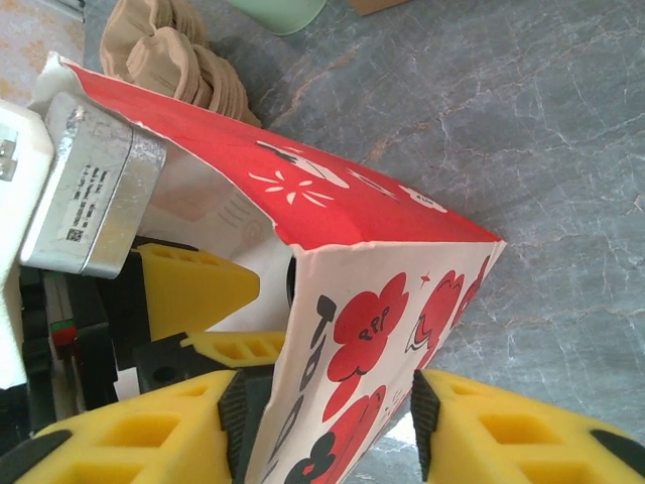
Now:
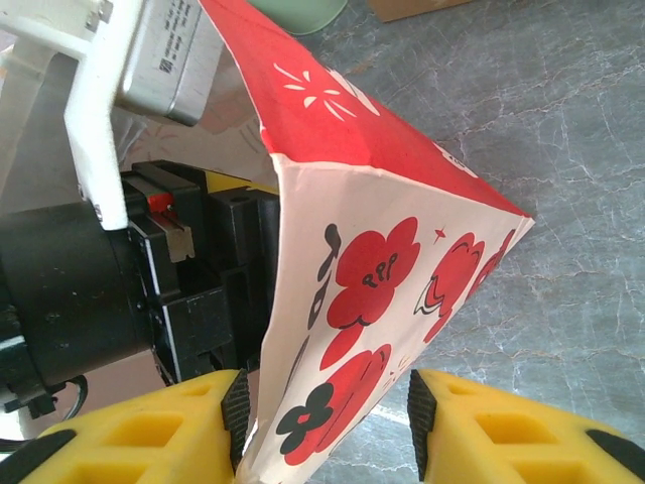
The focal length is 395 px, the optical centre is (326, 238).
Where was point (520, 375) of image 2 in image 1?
[514, 343]
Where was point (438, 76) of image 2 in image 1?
[417, 61]
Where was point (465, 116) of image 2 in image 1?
[444, 97]
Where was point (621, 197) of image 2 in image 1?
[597, 159]
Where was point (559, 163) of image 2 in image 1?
[537, 133]
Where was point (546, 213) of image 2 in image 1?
[528, 182]
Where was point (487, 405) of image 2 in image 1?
on the gripper
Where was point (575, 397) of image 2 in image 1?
[569, 360]
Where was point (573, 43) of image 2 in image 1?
[542, 19]
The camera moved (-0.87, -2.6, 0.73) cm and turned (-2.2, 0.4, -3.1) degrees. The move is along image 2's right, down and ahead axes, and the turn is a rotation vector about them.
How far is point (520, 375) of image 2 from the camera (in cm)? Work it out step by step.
In image 1: (514, 343)
Lens distortion: small
With the camera's turn undone = (514, 343) rotated by (2.2, -0.4, 3.1) degrees = (503, 336)
Shift in y = 336 - 375 = -39 px
Pixels from centre = 336 - 238 = 98 px
Depth = (focal length · move down - pixels from centre · move ahead) / shift = (395 · (-2.6) - 98 · 0.73) / (-39) = (-1027 - 71.54) / (-39) = -1098.54 / (-39) = 28.2 cm
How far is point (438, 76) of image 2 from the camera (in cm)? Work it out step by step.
In image 1: (417, 61)
Lens distortion: small
With the camera's turn undone = (417, 61) rotated by (2.2, -0.4, 3.1) degrees = (426, 48)
Shift in y = 48 - 76 = -28 px
Pixels from centre = 48 - 238 = -190 px
Depth = (focal length · move down - pixels from centre · move ahead) / shift = (395 · (-2.6) - (-190) · 0.73) / (-28) = (-1027 - (-138.7)) / (-28) = -888.3 / (-28) = 31.7 cm
